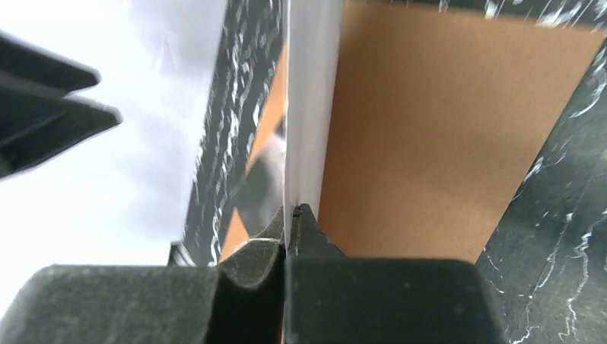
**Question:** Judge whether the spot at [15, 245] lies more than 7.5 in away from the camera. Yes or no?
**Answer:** Yes.

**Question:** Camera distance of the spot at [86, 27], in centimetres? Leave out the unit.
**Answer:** 43.9

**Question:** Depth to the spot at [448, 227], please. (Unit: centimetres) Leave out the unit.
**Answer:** 25.5

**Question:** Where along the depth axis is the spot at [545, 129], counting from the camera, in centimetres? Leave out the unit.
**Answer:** 21.1

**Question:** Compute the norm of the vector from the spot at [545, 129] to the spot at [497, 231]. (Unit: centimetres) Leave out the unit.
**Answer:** 7.6

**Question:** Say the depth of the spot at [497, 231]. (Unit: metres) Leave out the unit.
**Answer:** 0.230

